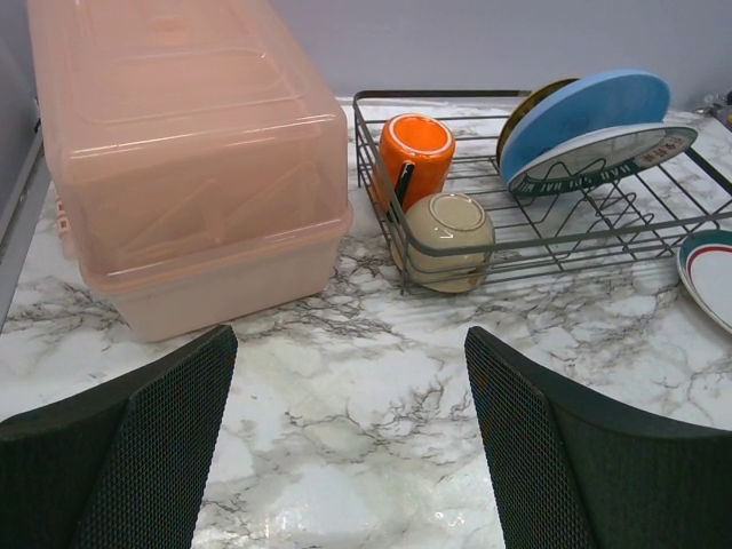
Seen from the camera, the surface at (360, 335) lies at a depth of 449 millimetres.
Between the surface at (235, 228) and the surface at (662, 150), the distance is 477 millimetres.
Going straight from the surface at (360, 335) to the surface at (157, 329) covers 187 millimetres.
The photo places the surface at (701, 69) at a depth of 797 millimetres.
